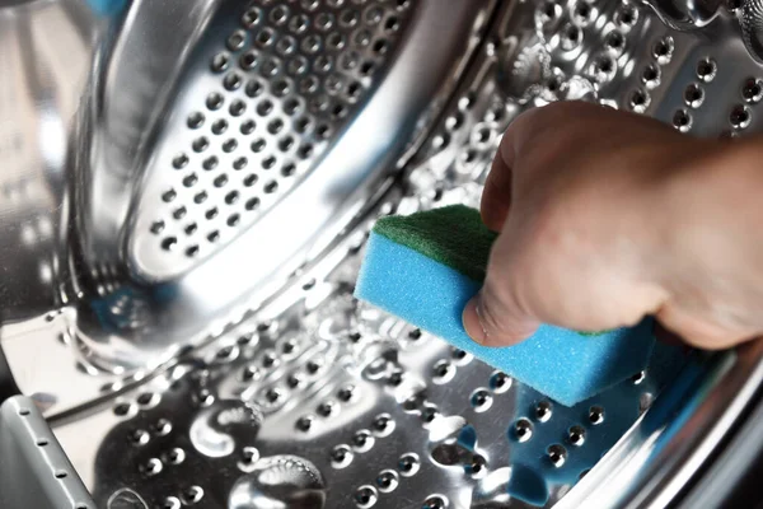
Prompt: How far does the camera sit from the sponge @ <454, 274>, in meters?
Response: roughly 0.486 m

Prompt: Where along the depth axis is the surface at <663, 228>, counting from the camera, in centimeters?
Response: roughly 39.7 cm

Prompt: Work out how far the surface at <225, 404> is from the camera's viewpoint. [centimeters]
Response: roughly 55.5 cm

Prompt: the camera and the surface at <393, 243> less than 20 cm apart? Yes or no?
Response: no

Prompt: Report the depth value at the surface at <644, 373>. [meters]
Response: roughly 0.499 m

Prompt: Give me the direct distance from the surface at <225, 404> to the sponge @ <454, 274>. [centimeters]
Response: roughly 11.6 cm

